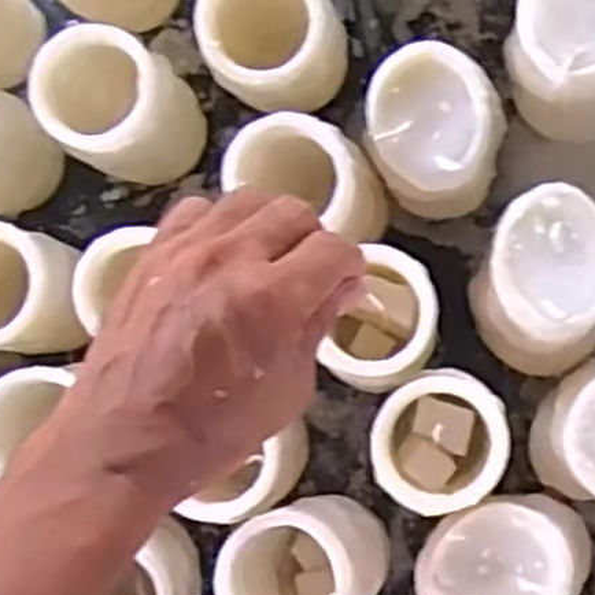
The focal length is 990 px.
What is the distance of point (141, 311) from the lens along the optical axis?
0.37m

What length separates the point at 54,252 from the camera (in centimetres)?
48.4

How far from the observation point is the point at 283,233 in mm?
387

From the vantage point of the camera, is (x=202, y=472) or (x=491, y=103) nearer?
(x=202, y=472)

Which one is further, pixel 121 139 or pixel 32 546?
pixel 121 139

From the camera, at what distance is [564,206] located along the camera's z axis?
43.7 centimetres

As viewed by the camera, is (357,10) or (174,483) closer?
(174,483)

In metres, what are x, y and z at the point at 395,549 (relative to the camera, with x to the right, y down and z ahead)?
(0.053, 0.134, 0.532)

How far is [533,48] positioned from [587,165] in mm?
105

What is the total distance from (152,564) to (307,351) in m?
0.13

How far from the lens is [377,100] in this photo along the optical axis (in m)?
0.45

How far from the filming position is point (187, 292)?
363mm

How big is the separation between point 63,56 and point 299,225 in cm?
16.9

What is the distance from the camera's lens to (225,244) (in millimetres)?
370

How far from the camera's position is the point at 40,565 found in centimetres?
33.6

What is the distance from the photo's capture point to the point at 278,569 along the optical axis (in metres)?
0.50

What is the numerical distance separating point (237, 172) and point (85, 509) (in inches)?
6.87

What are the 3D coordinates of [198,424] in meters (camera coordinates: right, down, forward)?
(-0.035, 0.045, 0.358)

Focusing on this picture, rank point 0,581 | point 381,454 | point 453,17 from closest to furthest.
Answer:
point 0,581 < point 381,454 < point 453,17

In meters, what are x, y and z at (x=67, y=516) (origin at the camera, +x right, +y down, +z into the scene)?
(-0.077, 0.073, 0.345)

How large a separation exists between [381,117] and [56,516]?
0.22 metres

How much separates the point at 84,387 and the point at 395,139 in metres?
0.18

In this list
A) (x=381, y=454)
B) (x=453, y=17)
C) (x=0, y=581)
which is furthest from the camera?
(x=453, y=17)
